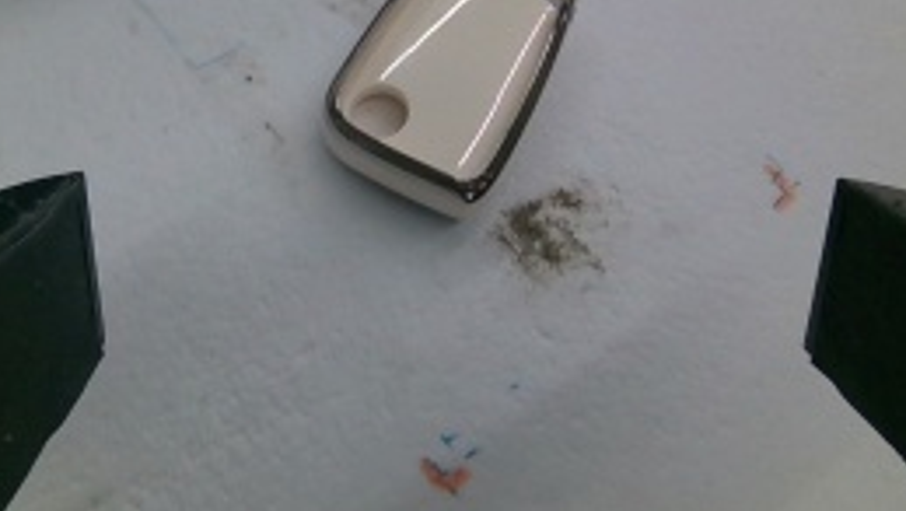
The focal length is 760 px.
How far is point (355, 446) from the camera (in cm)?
14.5
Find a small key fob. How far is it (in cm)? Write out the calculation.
Pixel: (442, 78)
Endpoints: (377, 21), (530, 112)
Apparent size = √((530 − 377)² + (112 − 21)²) = 178 px
Actual size ≈ 3.9 cm
Distance from the camera = focal length × actual size / apparent size = 760 × 3.9 / 178 = 16.7 cm
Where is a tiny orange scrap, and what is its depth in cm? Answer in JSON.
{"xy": [446, 481], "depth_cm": 14.2}
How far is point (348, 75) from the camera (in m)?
0.16
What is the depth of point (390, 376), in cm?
15.1
